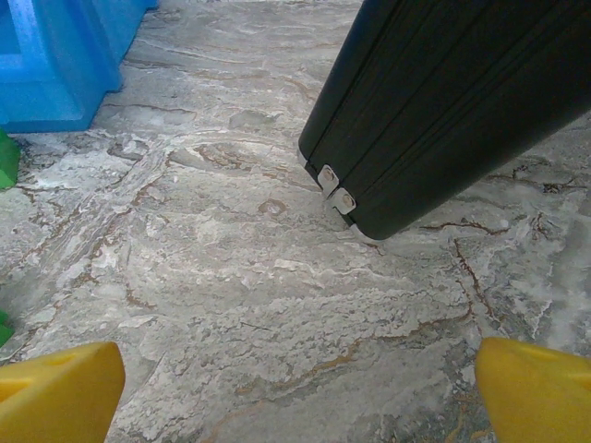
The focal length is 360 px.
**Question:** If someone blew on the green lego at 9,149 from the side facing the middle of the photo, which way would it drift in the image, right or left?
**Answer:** Left.

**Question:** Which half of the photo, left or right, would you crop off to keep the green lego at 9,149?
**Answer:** Right.

